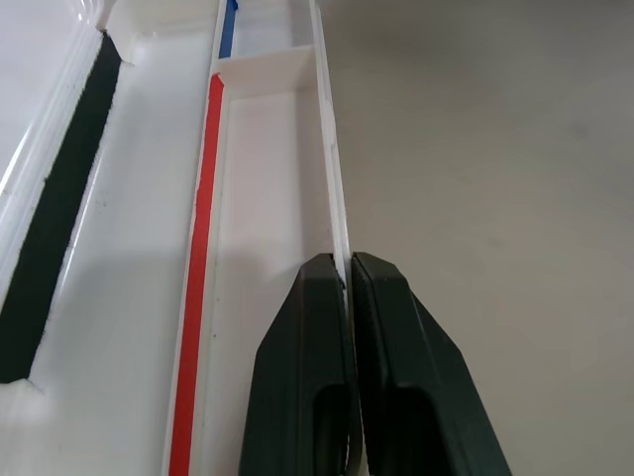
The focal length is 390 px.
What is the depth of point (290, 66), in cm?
14.8
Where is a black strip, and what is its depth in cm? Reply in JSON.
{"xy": [32, 288], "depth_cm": 10.5}
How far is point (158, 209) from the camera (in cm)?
12.5
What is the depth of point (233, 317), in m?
0.104
